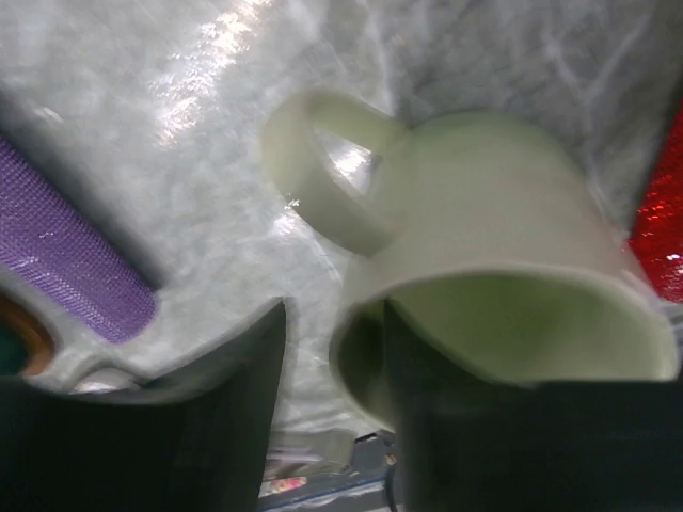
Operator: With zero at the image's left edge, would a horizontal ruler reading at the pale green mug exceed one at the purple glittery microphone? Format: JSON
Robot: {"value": "yes"}
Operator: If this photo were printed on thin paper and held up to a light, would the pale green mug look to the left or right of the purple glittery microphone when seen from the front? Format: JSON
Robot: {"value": "right"}
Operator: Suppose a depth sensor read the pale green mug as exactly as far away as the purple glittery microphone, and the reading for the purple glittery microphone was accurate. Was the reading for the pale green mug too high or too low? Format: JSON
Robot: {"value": "too high"}
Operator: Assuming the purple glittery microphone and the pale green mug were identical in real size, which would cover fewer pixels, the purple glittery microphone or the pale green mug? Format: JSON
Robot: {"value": "the purple glittery microphone"}
